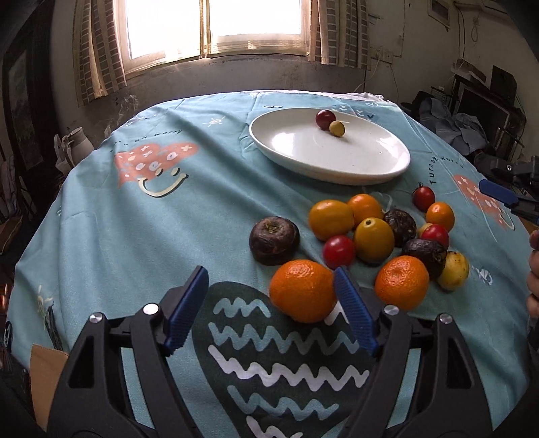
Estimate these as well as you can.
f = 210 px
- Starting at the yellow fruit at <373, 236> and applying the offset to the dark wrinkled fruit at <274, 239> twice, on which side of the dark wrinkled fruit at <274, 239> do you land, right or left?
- Left.
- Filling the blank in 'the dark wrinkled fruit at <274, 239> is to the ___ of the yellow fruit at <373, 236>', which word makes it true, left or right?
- Left.
